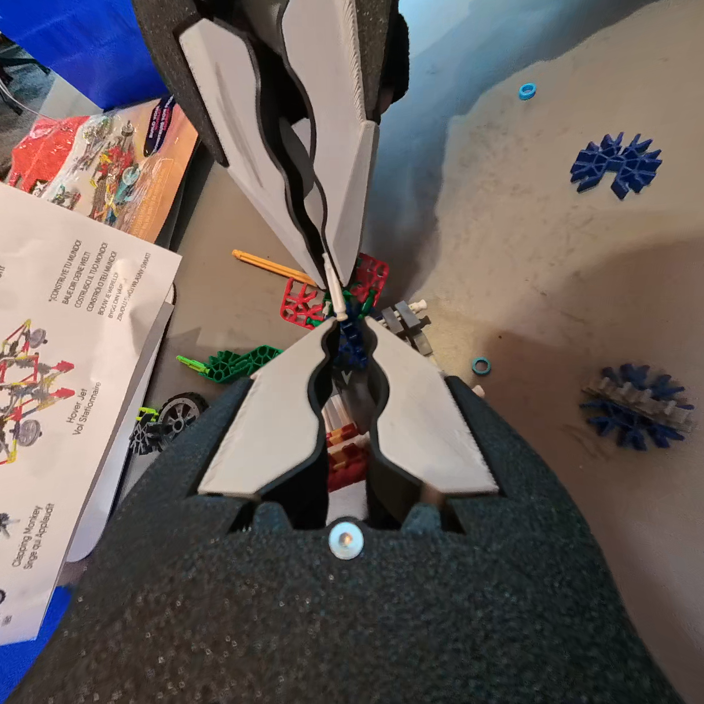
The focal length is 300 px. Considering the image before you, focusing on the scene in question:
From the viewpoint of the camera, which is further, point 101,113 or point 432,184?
point 101,113

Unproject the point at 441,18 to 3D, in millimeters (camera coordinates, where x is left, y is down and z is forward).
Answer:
(-69, -258, 228)

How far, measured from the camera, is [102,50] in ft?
0.945

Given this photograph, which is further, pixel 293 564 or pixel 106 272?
pixel 106 272

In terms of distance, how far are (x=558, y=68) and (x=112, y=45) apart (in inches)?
15.36

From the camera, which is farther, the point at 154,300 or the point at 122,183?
the point at 122,183

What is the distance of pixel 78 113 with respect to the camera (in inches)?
15.11

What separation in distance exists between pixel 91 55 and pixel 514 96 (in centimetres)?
40.3

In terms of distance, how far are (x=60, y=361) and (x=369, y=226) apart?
17.8 cm

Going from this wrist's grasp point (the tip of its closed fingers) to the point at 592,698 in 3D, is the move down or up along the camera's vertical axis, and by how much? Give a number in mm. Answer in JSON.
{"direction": "down", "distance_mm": 58}

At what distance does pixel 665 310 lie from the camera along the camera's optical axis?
14.1 centimetres

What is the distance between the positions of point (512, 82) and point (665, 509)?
0.256m

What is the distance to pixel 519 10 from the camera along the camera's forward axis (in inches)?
8.19

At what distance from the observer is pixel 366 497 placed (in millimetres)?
162

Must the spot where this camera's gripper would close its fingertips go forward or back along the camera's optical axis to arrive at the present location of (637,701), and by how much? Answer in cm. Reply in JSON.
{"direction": "back", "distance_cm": 11.4}

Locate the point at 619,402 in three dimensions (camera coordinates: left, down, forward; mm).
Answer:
(-118, 22, 130)

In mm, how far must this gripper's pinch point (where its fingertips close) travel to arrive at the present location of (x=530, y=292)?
100

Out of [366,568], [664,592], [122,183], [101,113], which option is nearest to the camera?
[366,568]

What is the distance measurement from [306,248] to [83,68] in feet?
1.335

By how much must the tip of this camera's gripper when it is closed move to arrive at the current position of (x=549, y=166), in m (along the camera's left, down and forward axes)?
(-0.117, -0.094, 0.023)

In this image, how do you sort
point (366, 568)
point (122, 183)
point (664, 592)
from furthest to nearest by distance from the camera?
point (122, 183), point (664, 592), point (366, 568)

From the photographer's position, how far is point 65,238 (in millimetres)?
114

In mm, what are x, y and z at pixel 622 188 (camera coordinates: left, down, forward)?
(-141, -85, 154)

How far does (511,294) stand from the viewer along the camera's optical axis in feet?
0.540

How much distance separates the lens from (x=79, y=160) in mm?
339

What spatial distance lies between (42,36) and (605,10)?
18.72 inches

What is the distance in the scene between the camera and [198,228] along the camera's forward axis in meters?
0.257
